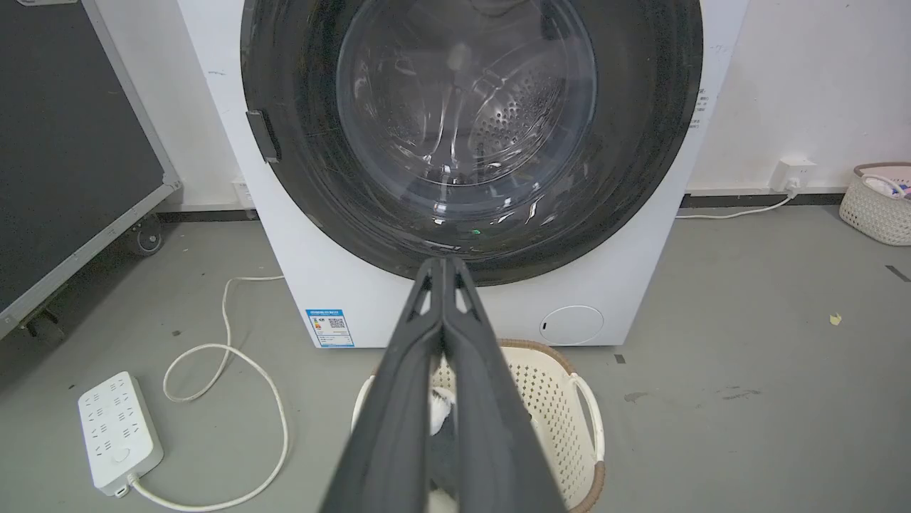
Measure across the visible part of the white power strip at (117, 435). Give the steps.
Actual size ≈ 11.2 cm
Endpoints: (86, 447), (151, 423)
Size in pixels = √((151 - 86)² + (447 - 423)²) = 69 px
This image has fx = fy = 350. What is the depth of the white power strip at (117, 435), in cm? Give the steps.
Depth = focal length · actual size / size in pixels = 350 · 11.2 / 69 = 56.8 cm
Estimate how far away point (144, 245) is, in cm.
104.0
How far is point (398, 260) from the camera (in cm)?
50.2
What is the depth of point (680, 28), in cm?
32.0
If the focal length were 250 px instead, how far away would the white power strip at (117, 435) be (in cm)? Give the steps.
Depth = focal length · actual size / size in pixels = 250 · 11.2 / 69 = 40.6 cm
